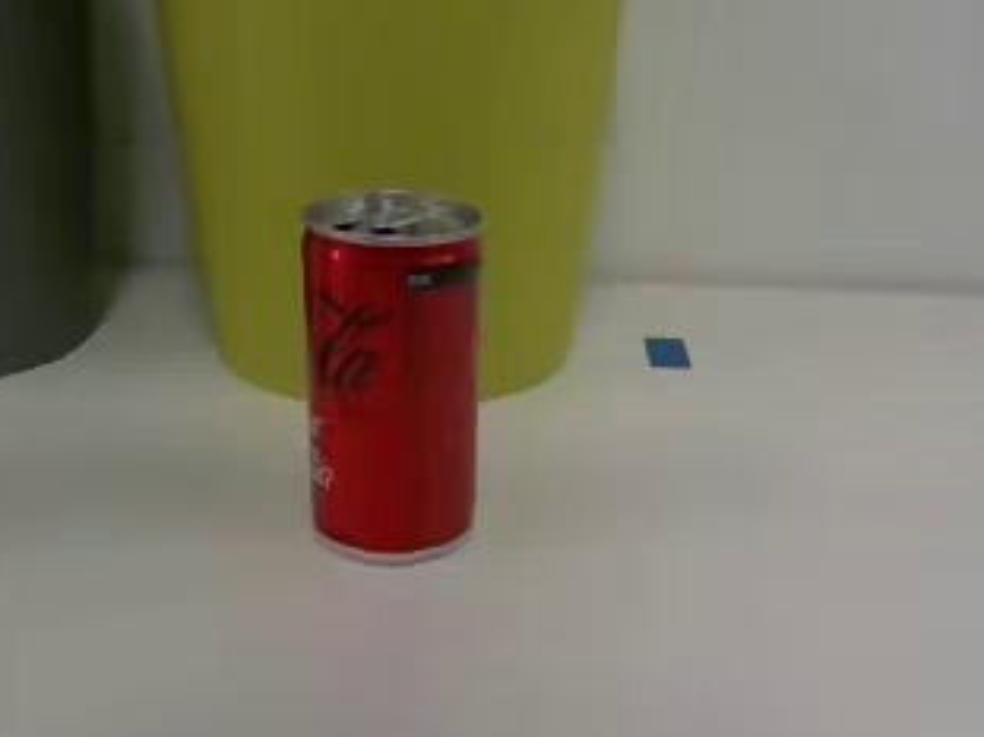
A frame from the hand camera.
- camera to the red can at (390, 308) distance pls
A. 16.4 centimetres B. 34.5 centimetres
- B. 34.5 centimetres
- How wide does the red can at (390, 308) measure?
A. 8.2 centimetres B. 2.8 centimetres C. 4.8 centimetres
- C. 4.8 centimetres
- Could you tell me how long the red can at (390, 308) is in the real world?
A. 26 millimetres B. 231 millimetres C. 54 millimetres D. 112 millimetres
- D. 112 millimetres
